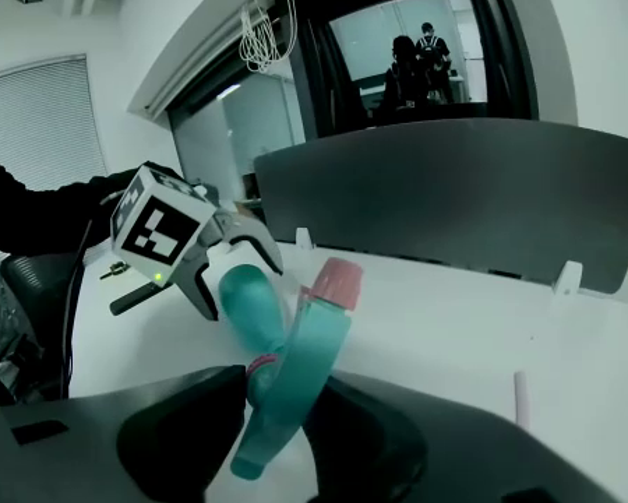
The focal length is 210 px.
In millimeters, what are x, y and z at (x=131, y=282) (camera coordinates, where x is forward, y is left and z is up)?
(497, 553, -93)

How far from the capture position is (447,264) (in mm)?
392

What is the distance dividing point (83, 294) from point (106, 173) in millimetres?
1146

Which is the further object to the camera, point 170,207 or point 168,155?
point 168,155

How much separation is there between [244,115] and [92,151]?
1.137m

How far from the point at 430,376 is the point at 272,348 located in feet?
0.563

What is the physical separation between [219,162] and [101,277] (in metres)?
1.440

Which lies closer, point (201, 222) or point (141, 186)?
point (141, 186)

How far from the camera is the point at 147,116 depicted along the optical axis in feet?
3.884

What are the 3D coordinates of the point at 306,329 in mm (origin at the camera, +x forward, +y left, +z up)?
(69, 2, -26)

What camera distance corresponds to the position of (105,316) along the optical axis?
335 mm

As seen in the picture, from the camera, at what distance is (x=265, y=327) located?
0.745 ft

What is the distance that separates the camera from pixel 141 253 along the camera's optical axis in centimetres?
13.8

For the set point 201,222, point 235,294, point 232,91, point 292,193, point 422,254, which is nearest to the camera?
point 201,222

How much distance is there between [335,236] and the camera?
490 mm

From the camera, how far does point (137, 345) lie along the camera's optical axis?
0.257 m

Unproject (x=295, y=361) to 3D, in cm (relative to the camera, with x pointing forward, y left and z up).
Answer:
(6.8, 0.6, -3.8)

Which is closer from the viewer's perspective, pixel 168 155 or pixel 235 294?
pixel 235 294

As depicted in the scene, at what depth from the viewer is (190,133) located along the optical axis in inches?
58.84

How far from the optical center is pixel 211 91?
120.8cm

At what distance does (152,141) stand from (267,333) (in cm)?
186.4

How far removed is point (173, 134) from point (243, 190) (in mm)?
801

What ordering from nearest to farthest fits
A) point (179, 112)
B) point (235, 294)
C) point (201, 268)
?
point (201, 268), point (235, 294), point (179, 112)
